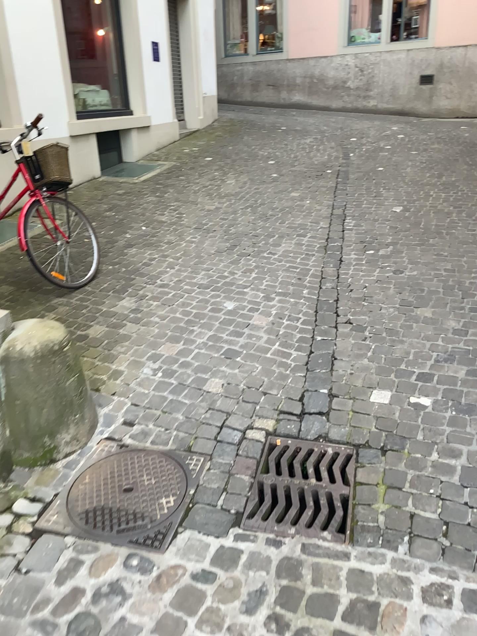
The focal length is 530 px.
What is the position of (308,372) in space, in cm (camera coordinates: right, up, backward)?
(38, -33, -280)

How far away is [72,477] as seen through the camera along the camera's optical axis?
7.08 feet

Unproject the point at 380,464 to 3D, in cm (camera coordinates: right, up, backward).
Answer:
(58, -63, -214)

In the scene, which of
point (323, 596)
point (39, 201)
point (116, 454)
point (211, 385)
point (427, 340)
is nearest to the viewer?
point (323, 596)

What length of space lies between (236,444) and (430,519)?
0.84m

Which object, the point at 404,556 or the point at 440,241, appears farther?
the point at 440,241

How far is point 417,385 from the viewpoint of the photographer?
102 inches

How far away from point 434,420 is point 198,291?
1.87 m

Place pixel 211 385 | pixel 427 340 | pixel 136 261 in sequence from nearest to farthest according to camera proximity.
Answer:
pixel 211 385 < pixel 427 340 < pixel 136 261

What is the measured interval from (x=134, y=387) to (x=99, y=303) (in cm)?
99

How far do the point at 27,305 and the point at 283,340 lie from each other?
170cm

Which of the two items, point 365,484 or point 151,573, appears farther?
point 365,484

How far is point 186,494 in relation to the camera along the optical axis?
2062 millimetres

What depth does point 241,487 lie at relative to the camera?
2090mm

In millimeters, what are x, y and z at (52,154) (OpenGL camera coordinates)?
(-1248, 1057, -3547)

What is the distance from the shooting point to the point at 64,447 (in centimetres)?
229

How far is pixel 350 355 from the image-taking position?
2.92 m

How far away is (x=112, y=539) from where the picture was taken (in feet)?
6.12

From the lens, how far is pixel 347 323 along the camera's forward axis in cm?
324

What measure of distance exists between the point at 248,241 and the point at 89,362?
235 centimetres

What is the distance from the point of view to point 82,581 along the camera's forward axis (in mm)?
1713

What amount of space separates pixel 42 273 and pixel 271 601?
294 cm
